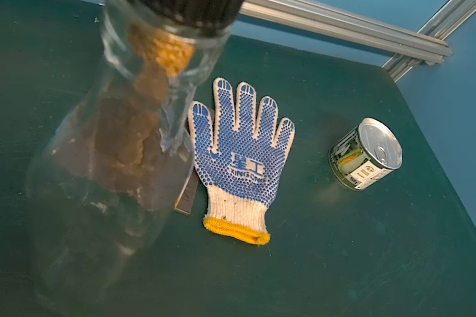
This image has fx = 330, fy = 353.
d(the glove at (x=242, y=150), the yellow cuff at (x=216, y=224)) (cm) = 10
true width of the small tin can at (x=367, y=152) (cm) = 9
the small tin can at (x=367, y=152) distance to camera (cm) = 42
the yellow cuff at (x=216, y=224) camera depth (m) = 0.33
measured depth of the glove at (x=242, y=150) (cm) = 39
